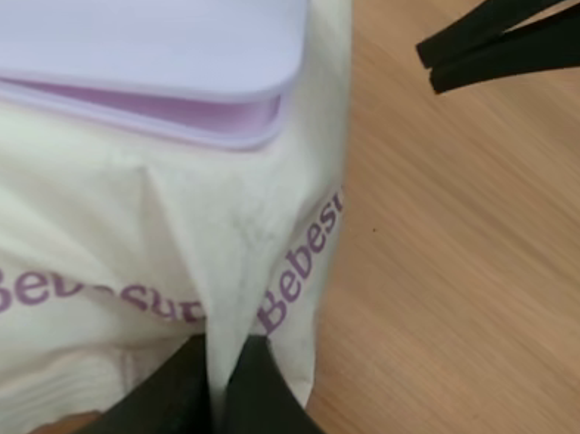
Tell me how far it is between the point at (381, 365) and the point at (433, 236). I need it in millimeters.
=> 68
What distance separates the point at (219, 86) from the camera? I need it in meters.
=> 0.123
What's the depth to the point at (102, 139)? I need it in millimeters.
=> 124
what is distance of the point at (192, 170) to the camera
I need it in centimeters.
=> 12.8
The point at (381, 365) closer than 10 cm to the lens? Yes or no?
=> No
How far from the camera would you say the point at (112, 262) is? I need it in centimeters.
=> 13.2
